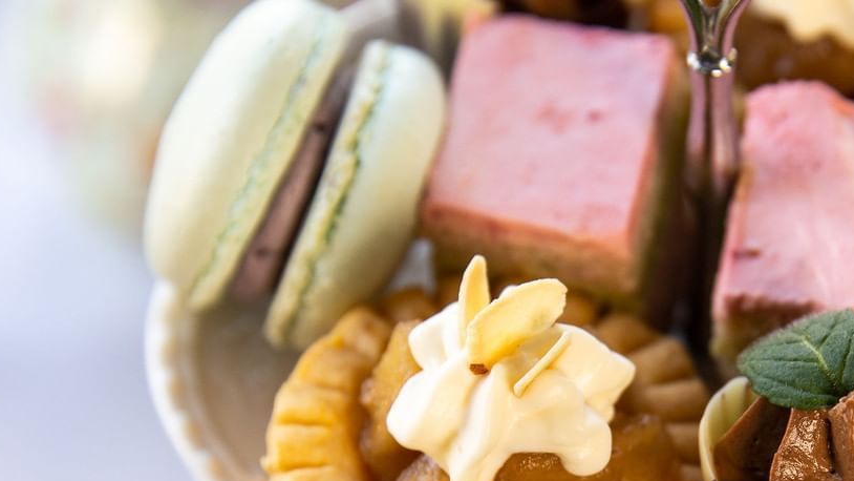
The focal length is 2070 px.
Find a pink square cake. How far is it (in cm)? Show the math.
Location: (558, 152)
Opposite edges: (537, 273), (582, 25)
Apparent size = sqrt((582 - 537)^2 + (273 - 25)^2) = 252 px
Physical size: about 3.6 cm
Distance from the camera = focal length * physical size / apparent size = 2070 * 3.6 / 252 = 29.6 cm
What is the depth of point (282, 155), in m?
0.285
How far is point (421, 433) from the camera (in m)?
0.269
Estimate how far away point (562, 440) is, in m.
0.270
